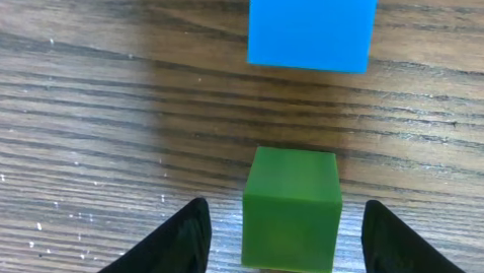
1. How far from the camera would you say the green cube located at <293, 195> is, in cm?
8.4 cm
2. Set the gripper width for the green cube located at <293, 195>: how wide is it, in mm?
24 mm
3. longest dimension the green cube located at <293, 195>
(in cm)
3.4 cm
